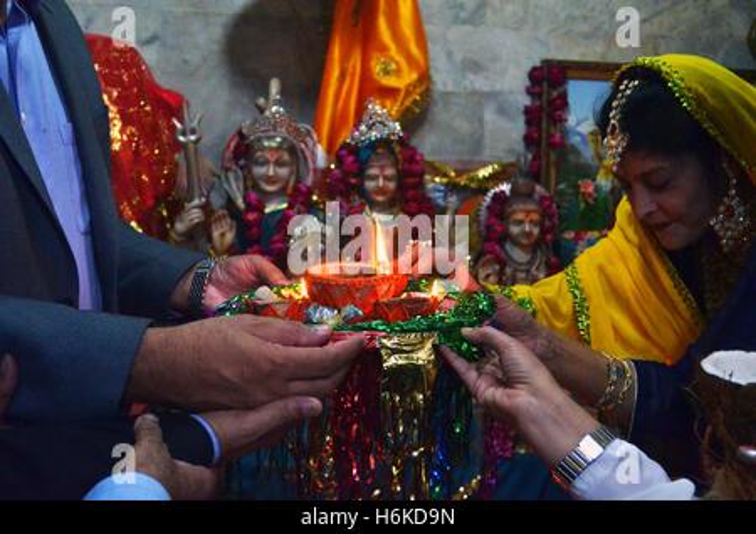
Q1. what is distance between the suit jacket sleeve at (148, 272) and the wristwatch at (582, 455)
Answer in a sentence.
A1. The wristwatch at (582, 455) lies at a distance from the suit jacket sleeve at (148, 272) of about 44.6 centimetres.

